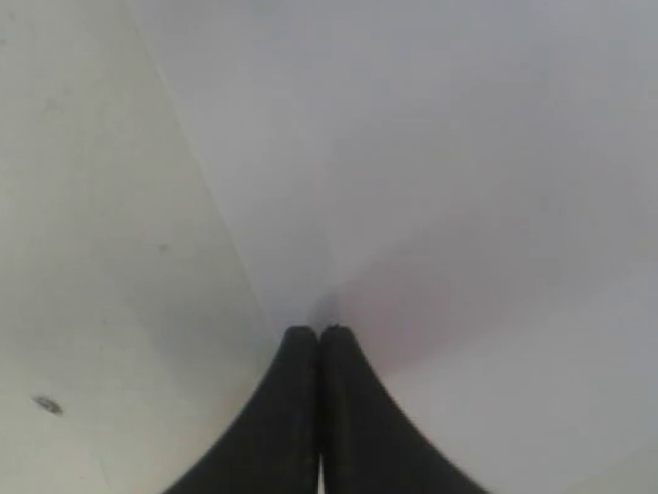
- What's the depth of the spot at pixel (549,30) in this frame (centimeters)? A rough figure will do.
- ~13 cm
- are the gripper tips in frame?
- Yes, at the bottom.
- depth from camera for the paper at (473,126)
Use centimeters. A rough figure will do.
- ~13 cm
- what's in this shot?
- A blurry close-up of a plain white sheet, likely paper, on a pale surface with a few dark marks, with the dark gripper tips at the bottom edge.
